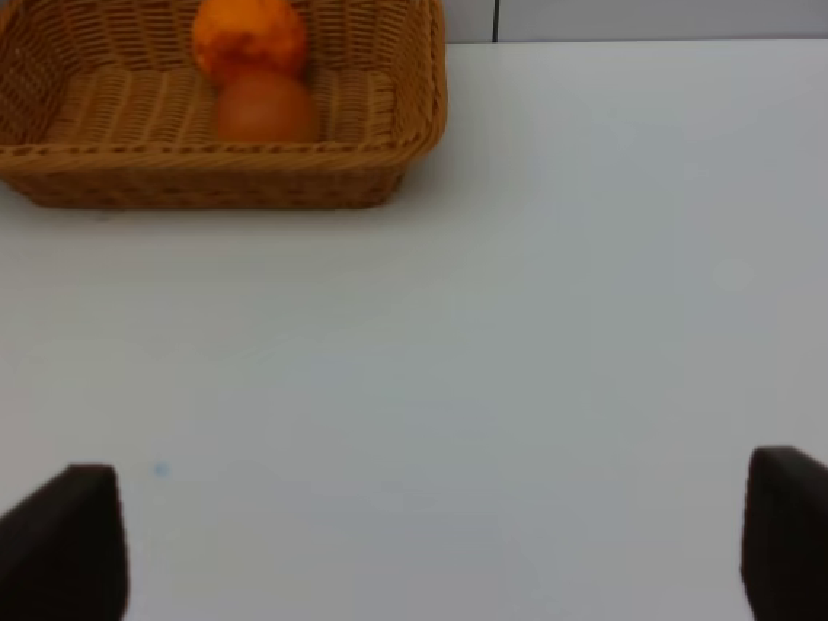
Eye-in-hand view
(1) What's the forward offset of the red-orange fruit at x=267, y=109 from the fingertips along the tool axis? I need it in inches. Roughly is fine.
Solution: approx. 17 inches
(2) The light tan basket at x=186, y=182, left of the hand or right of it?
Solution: left
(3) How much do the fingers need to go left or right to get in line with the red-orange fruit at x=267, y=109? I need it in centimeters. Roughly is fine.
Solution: 8 centimeters to the left
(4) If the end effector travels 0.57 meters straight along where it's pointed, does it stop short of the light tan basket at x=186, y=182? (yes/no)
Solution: no
